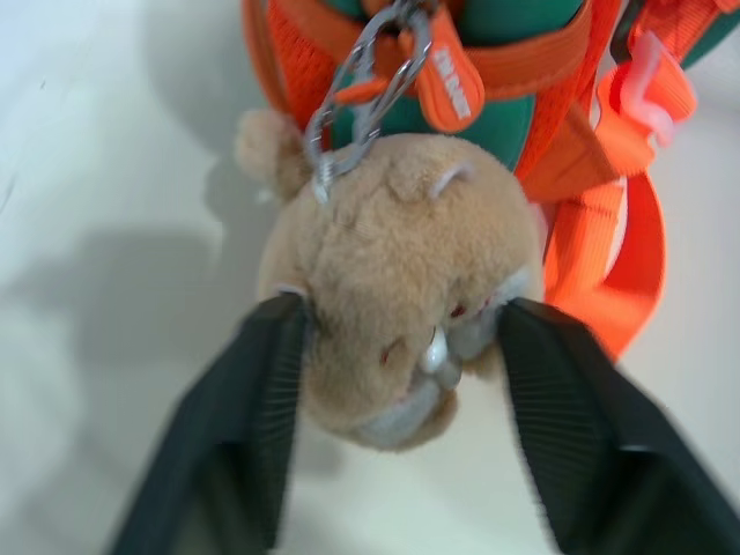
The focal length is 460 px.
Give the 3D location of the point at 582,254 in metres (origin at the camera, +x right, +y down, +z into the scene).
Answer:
(0.086, -0.010, 0.185)

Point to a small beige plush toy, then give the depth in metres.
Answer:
(400, 302), 0.090 metres

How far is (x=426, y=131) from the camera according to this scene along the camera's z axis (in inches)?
4.16

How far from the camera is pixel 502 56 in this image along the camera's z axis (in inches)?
3.81

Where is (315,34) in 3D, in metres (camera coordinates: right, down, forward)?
(-0.012, -0.056, 0.103)

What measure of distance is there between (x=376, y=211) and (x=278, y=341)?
0.110ft

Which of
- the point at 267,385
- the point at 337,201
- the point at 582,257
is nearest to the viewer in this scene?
the point at 267,385

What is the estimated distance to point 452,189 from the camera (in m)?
0.09

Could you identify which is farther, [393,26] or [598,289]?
[598,289]

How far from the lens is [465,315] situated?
0.10 meters

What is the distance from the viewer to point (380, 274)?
90mm

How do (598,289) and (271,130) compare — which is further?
(598,289)

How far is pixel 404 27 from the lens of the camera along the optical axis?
88 mm

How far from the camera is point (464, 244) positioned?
0.09m

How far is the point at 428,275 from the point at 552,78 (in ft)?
0.18

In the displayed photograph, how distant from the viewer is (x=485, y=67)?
96 mm

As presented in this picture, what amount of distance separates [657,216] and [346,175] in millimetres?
165

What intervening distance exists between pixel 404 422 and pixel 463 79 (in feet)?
0.25
